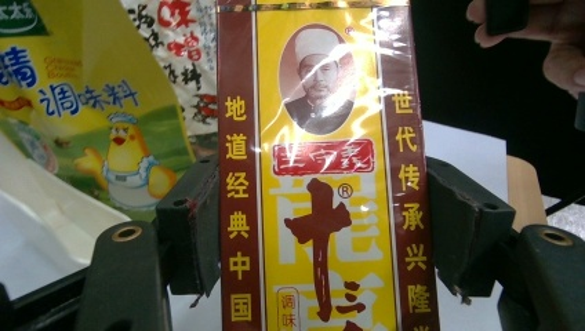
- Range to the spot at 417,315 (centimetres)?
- About 7.4 centimetres
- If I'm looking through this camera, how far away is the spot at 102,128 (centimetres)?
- About 19.7 centimetres
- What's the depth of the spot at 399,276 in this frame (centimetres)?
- About 7.4 centimetres
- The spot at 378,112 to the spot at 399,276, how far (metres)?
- About 0.042 metres
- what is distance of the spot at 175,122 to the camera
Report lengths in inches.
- About 7.7 inches
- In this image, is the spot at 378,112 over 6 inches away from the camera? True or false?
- False
